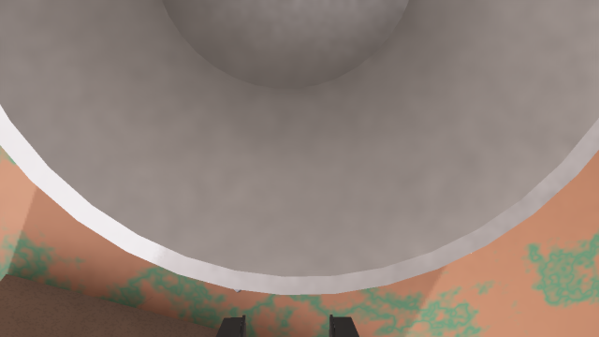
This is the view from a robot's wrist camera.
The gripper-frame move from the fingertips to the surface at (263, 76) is 0.3 in to the left, 2.7 in up and 1.5 in forward.
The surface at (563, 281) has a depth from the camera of 8.1 in.
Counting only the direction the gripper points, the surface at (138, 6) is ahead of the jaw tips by 0.4 in.
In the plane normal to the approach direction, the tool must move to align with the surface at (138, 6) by 1.4 in to the left and 3.7 in up.
